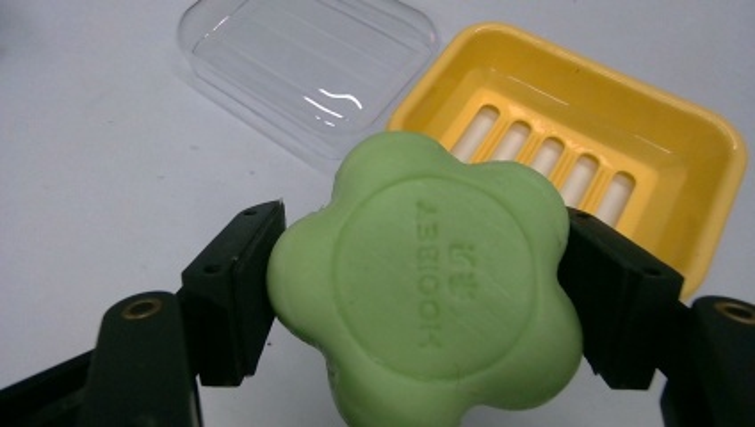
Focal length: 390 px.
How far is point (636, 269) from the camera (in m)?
0.068
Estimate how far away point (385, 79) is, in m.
0.217
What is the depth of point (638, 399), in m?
0.151
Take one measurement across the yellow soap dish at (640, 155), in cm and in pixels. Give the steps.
Actual span ~ 12.8 cm
Opposite edges: (440, 57), (724, 220)
Apparent span = sqrt((724 - 440)**2 + (220 - 57)**2) = 327 px
